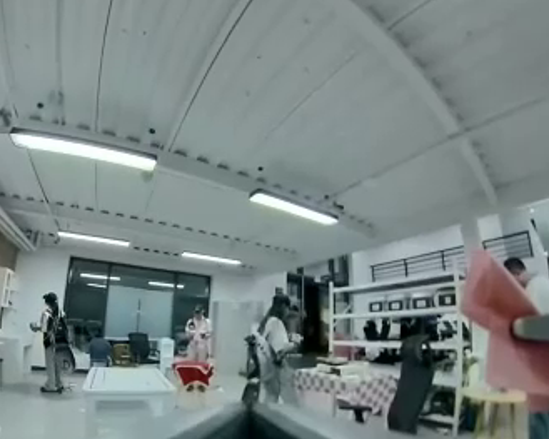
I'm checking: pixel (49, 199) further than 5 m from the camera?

Nope

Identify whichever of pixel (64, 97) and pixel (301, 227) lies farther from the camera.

Pixel (301, 227)

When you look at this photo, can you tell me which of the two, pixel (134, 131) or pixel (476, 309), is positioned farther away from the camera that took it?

Pixel (134, 131)

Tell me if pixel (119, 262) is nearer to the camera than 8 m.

Yep

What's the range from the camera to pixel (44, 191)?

2.7 m

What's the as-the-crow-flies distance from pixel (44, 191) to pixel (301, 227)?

3.9 m

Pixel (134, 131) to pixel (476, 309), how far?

2.6 m

